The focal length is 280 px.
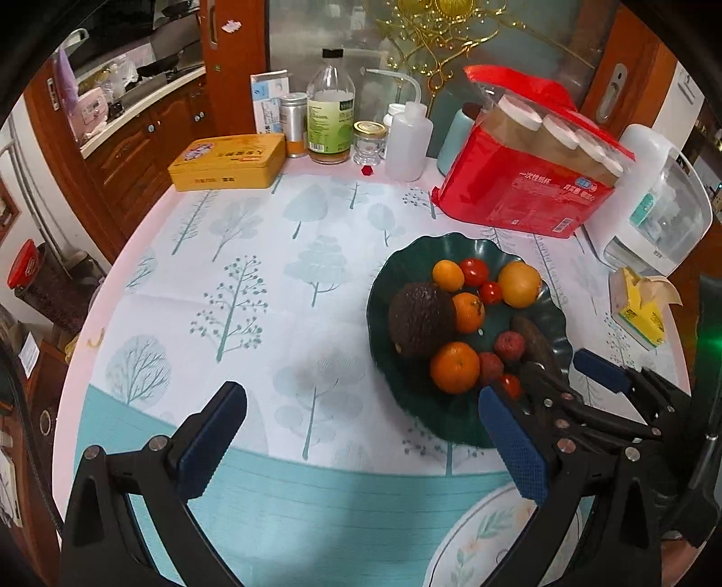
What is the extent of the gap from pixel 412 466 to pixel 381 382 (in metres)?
0.083

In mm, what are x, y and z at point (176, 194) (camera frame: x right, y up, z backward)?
(-306, 187, -364)

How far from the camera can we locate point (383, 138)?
1.248 ft

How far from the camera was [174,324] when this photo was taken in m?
0.254

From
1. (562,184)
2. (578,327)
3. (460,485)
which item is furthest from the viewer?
(578,327)

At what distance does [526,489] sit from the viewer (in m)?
0.063

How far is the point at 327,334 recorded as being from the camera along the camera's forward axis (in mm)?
268

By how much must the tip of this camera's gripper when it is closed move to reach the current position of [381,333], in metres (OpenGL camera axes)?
(0.020, 0.011, -0.117)

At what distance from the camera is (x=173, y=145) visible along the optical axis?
3.429ft

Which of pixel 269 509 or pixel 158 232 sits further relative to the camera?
pixel 158 232

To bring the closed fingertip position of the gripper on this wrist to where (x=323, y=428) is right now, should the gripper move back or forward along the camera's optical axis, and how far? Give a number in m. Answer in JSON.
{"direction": "forward", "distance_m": 0.092}

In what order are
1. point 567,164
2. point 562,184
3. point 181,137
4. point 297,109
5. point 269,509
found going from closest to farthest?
point 269,509, point 567,164, point 562,184, point 297,109, point 181,137

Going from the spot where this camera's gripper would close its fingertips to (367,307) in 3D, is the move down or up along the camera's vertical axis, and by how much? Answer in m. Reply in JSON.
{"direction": "up", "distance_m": 0.034}

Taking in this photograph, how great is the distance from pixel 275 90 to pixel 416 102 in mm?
246

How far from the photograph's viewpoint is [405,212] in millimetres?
370

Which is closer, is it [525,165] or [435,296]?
[435,296]

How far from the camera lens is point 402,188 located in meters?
0.401

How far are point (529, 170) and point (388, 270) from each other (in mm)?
220

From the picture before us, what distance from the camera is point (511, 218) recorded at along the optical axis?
1.157 feet

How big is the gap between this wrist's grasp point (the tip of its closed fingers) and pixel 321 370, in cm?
12.6

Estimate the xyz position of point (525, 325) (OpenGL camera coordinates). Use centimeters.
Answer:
(17.8, -2.1, -25.9)

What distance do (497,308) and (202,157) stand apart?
0.475 metres

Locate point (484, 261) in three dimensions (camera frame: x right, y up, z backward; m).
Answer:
(0.154, 0.055, -0.315)

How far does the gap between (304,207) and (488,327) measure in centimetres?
27.8

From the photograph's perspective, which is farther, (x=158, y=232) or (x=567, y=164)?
(x=158, y=232)

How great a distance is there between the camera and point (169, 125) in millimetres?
957

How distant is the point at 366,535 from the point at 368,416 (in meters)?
0.111
